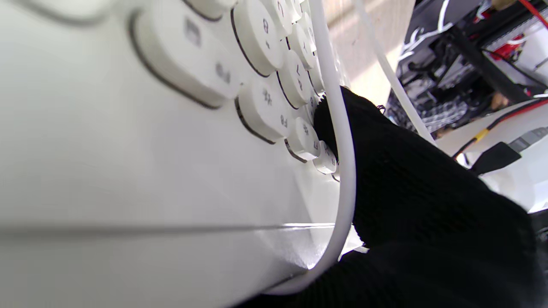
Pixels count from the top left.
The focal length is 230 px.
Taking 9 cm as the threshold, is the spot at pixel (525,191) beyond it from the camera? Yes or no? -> Yes.
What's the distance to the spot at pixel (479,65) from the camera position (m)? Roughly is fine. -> 0.66 m.
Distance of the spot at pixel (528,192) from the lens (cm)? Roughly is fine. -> 22 cm.
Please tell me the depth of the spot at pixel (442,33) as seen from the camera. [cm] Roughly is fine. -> 66 cm.
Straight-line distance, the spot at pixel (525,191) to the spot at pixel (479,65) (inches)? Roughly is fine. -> 25 in.
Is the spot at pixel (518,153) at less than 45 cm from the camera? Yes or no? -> Yes.
